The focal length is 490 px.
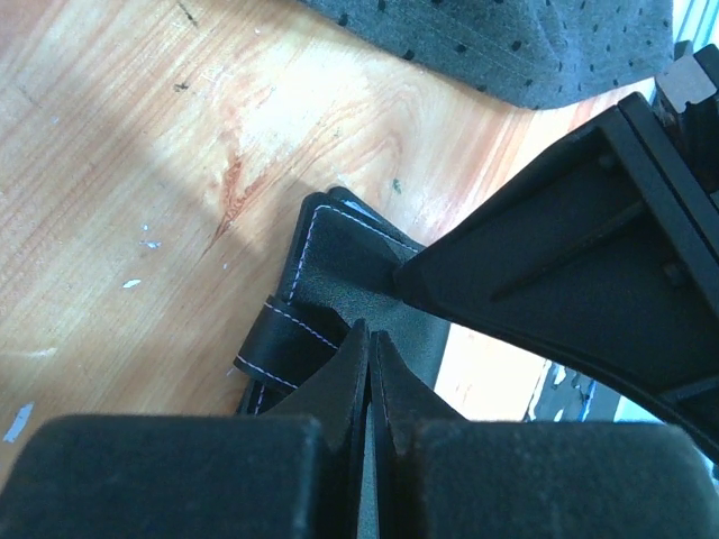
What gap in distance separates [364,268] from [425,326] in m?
0.037

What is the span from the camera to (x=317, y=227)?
0.151m

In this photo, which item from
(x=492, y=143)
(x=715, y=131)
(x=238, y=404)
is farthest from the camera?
(x=492, y=143)

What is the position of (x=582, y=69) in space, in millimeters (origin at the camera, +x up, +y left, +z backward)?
(112, -124, -266)

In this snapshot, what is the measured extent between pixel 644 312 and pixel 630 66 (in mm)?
255

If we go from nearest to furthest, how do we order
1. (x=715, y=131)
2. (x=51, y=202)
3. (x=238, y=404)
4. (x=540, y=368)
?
1. (x=715, y=131)
2. (x=51, y=202)
3. (x=238, y=404)
4. (x=540, y=368)

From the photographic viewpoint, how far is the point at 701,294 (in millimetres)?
93

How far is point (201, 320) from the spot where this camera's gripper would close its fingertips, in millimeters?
49

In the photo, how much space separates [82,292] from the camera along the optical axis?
4.51 inches

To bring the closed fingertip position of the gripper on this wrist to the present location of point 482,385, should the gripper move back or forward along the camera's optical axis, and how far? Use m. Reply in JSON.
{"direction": "forward", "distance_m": 0.085}

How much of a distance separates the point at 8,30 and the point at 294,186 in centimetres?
7.6

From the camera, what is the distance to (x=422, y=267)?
15.1cm

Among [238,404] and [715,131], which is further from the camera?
[238,404]

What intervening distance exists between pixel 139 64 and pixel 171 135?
1.7 cm

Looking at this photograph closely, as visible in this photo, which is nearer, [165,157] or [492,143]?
[165,157]

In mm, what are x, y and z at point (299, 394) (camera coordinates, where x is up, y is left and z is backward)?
(-24, 11, -93)

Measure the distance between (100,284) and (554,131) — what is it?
23.4 cm

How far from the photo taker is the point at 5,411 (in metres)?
0.106

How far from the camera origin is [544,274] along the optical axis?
0.409ft

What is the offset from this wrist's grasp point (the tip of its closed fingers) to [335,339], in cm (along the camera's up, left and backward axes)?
(-0.2, 1.1, -0.7)

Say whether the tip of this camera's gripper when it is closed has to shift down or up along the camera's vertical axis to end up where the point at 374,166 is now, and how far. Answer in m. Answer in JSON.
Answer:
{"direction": "up", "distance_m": 0.057}

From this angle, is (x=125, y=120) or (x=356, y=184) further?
(x=356, y=184)

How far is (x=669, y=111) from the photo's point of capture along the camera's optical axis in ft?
0.314

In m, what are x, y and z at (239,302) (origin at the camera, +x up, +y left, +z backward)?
(-0.010, 0.035, -0.142)

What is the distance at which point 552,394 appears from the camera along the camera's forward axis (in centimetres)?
28.7

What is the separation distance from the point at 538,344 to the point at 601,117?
0.056m

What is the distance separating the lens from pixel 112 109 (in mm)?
115
